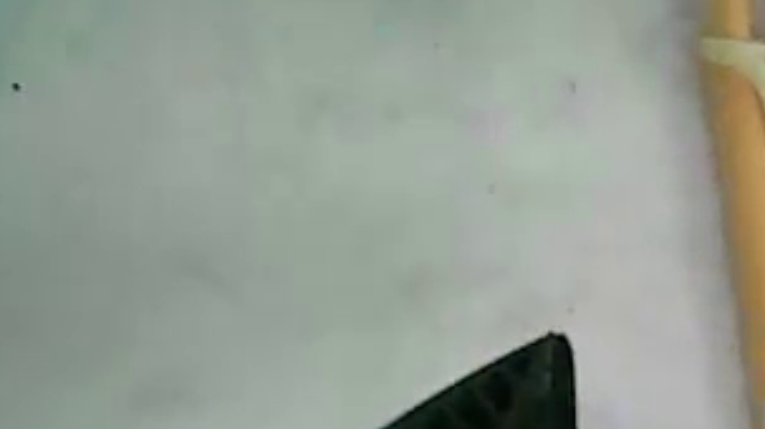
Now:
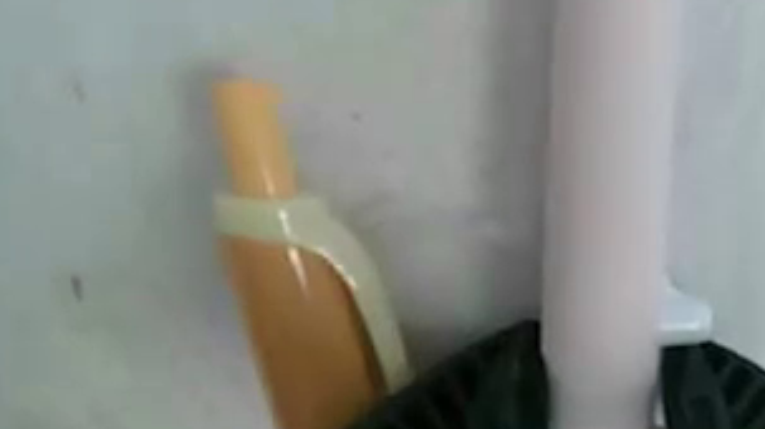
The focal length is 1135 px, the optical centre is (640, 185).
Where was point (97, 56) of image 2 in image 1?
out of view
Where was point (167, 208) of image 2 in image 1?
[626, 47]
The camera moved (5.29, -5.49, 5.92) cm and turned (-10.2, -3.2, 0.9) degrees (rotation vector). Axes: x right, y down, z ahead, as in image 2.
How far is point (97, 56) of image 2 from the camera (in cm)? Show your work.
Same point in image 1: out of view, so can't triangulate
Depth by eye ≈ 10.8 cm
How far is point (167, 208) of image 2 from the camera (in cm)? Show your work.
Same point in image 1: (626, 47)
Lens distortion: small
Without the rotation = (626, 47) rotated by (10.2, 3.2, -0.9) degrees = (686, -165)
Disparity in x = 686 − 167 = 519 px
Pixels from centre = 686 − 640 = 46 px
Depth = (focal length × move right − pixels from centre × move ahead) ÷ disparity = (1135 × 5.29 − 46 × 5.92) ÷ 519 = (6004.15 − 272.32) ÷ 519 = 5731.83 ÷ 519 = 11.0 cm
